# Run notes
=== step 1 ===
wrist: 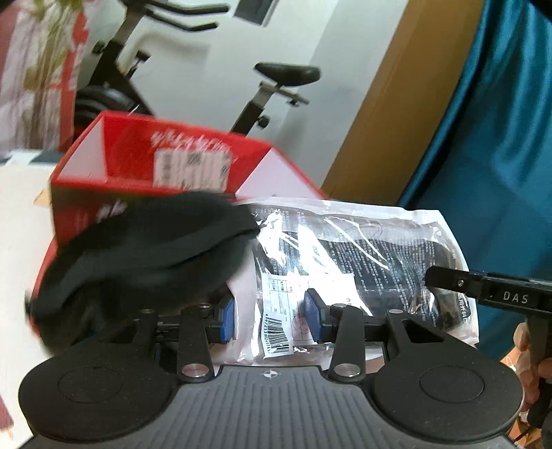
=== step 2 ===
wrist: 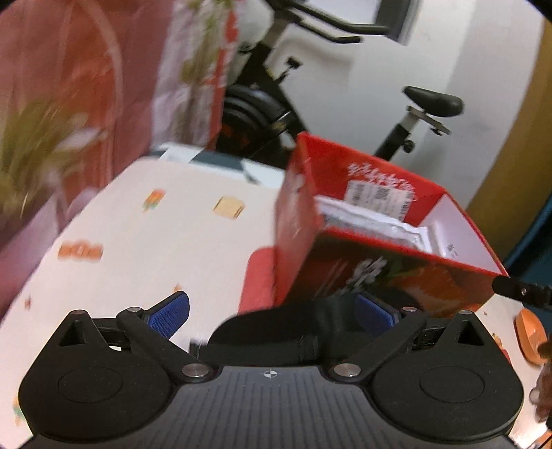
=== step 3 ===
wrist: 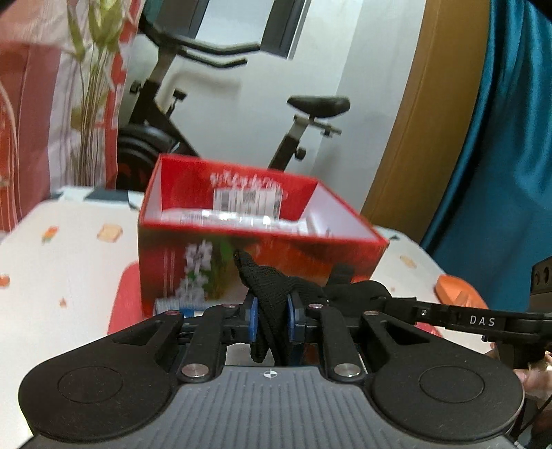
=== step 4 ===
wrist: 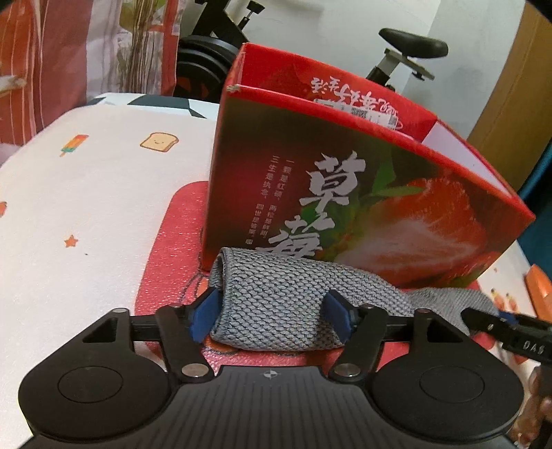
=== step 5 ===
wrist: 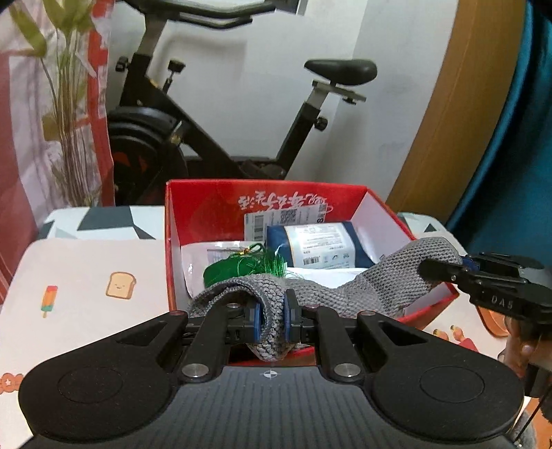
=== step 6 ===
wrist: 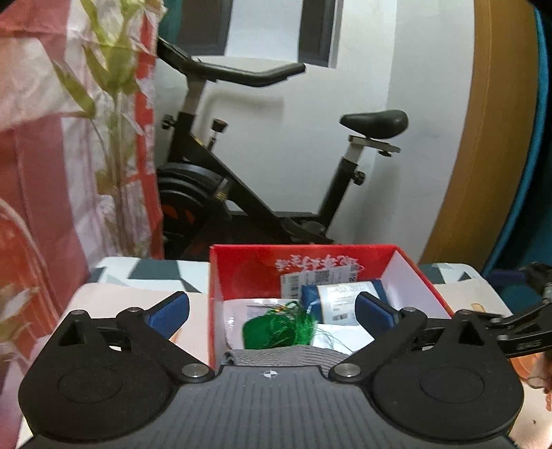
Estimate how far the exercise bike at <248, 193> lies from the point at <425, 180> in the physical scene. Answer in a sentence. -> A straight line from the point at <425, 180> to the exercise bike at <248, 193> would be 62cm long.
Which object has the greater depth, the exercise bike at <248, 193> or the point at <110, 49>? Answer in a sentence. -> Of the exercise bike at <248, 193> and the point at <110, 49>, the camera is farther from the exercise bike at <248, 193>.
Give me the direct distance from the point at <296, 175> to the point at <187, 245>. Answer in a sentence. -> The actual distance between the point at <296, 175> and the point at <187, 245> is close to 57cm.
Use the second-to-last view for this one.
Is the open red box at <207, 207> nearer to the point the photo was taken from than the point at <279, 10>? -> Yes.
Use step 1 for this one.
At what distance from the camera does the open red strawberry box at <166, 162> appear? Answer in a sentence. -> From the lens, the open red strawberry box at <166, 162> is about 38cm away.
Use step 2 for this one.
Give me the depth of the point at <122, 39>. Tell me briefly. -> The camera is separated from the point at <122, 39> by 22cm.
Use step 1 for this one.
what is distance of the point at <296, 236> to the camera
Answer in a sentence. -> From where the picture was taken, the point at <296, 236> is about 18cm away.
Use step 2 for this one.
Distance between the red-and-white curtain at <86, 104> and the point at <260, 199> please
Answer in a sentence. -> The distance separating the red-and-white curtain at <86, 104> and the point at <260, 199> is roughly 31cm.
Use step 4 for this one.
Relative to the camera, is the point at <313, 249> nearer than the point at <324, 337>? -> No.
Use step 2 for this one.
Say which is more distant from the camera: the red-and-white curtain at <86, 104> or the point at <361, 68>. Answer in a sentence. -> Between the red-and-white curtain at <86, 104> and the point at <361, 68>, the object deeper in the scene is the point at <361, 68>.
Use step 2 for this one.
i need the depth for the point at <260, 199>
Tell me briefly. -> The point at <260, 199> sits 43cm from the camera.
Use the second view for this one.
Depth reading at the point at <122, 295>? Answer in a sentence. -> The point at <122, 295> has a depth from the camera of 23cm.
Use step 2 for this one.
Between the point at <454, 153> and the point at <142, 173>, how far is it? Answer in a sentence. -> The distance of the point at <142, 173> from the point at <454, 153> is about 106cm.
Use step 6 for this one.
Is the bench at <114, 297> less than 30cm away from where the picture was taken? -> No.
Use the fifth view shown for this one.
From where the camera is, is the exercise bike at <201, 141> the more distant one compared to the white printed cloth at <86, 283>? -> Yes.
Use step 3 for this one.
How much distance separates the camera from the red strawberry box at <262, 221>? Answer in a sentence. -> The red strawberry box at <262, 221> is at a depth of 47cm.
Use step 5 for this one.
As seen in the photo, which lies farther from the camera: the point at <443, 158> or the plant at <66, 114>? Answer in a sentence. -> Given the point at <443, 158> and the plant at <66, 114>, the farther one from the lens is the point at <443, 158>.
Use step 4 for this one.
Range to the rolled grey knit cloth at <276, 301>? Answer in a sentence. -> In camera coordinates, the rolled grey knit cloth at <276, 301> has a depth of 14cm.
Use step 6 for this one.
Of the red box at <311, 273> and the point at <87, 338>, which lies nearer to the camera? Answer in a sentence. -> Weighing the red box at <311, 273> against the point at <87, 338> for camera distance, the nearer is the point at <87, 338>.
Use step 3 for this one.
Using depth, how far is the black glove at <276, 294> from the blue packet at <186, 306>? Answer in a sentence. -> The blue packet at <186, 306> lies at a distance from the black glove at <276, 294> of about 16cm.
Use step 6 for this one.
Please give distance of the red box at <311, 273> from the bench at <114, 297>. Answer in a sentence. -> As the crow flies, the red box at <311, 273> to the bench at <114, 297> is 34cm.
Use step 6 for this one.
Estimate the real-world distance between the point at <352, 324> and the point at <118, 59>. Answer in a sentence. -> The estimated distance from the point at <118, 59> to the point at <352, 324> is 65cm.
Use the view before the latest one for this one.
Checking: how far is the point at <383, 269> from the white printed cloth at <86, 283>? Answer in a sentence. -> From the point at <383, 269> to the white printed cloth at <86, 283> it is 37cm.
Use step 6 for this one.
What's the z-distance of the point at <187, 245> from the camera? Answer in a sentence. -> From where the picture was taken, the point at <187, 245> is about 92cm away.
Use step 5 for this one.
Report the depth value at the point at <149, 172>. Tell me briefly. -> The point at <149, 172> lies at roughly 78cm from the camera.
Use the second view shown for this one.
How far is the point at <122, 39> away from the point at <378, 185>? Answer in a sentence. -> As the crow flies, the point at <122, 39> to the point at <378, 185> is 45cm.
